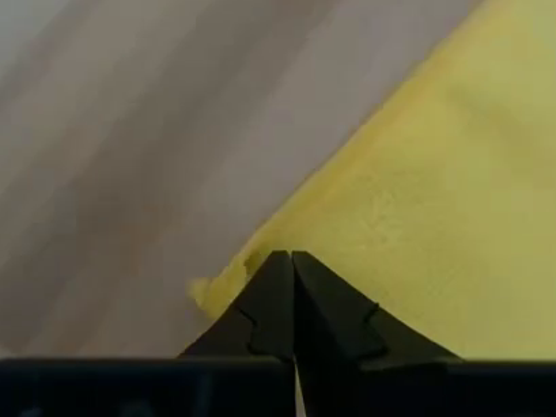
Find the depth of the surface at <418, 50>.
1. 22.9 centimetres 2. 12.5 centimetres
2
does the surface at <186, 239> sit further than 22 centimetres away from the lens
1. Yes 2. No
2
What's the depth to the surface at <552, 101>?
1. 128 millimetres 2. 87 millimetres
1
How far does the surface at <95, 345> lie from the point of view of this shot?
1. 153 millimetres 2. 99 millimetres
2
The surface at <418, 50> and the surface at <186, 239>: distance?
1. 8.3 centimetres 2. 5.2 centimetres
1
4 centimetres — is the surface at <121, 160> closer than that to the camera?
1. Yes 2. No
2
